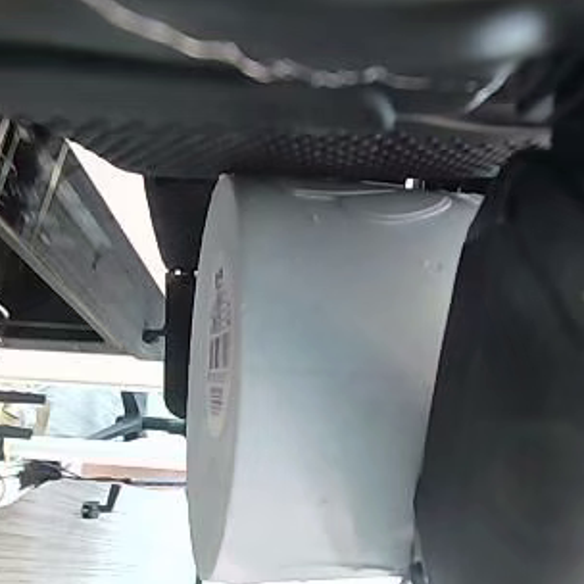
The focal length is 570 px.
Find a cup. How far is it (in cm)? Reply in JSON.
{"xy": [316, 387], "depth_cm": 8.3}
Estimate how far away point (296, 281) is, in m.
0.086
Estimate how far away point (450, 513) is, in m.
0.069
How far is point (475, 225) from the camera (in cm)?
6.4
